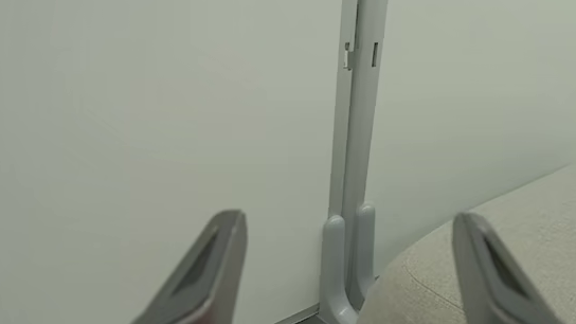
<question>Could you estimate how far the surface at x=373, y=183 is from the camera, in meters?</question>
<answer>0.837 meters</answer>
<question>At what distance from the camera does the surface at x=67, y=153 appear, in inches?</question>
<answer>20.6 inches</answer>
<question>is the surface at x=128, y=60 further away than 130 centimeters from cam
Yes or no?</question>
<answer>No</answer>
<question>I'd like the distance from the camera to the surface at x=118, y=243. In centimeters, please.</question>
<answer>58.8 centimeters</answer>
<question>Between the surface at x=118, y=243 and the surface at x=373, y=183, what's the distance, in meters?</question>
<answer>0.416 meters</answer>
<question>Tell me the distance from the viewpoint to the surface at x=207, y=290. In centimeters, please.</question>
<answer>8.6 centimeters</answer>
